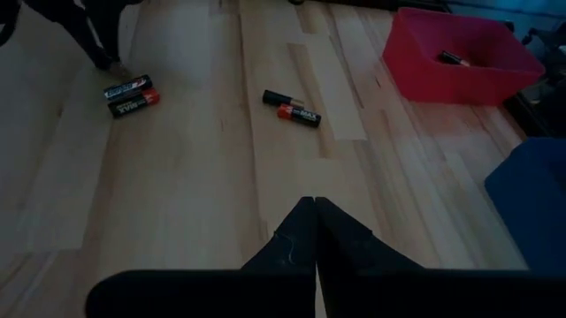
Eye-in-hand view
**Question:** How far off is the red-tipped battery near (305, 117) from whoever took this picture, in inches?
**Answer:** Looks like 12.6 in.

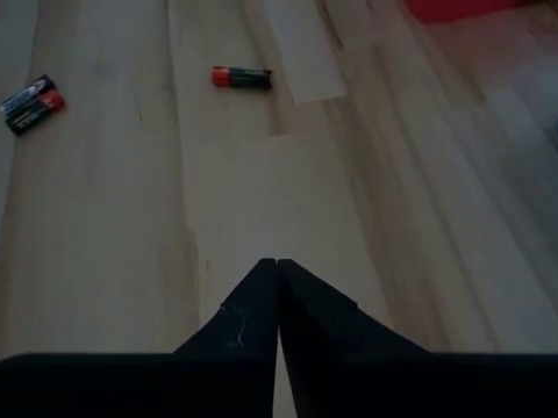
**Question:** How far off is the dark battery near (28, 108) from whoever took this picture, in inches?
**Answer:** Looks like 12.2 in.

